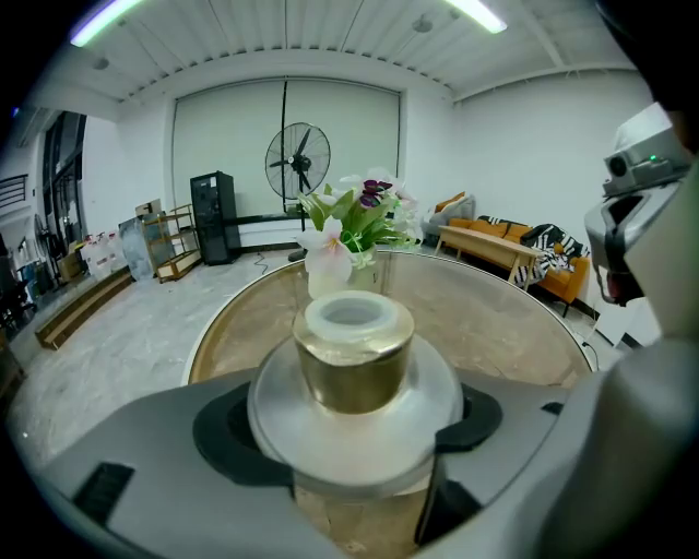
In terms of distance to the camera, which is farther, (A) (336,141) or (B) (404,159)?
(B) (404,159)

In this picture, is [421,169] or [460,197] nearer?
[460,197]

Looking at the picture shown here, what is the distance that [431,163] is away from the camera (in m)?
2.266

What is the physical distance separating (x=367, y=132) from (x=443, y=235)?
6.604ft

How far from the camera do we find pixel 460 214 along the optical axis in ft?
6.624

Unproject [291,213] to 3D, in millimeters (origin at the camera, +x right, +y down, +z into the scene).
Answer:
(-905, -994, 2262)

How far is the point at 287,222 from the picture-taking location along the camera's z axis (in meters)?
2.167

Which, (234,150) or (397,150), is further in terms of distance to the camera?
(397,150)

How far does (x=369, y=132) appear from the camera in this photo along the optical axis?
2.020 metres

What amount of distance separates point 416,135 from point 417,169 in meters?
0.565

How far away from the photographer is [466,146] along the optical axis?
201.1 centimetres

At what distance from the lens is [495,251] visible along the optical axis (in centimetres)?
96.2

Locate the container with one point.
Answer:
(355, 360)

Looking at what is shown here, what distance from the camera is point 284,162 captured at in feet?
4.743

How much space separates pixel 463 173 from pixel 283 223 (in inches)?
122.11

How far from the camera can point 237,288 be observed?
3.976ft

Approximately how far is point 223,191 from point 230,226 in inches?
17.17

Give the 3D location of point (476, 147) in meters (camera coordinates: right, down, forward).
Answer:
(2.015, -2.154, 1.855)
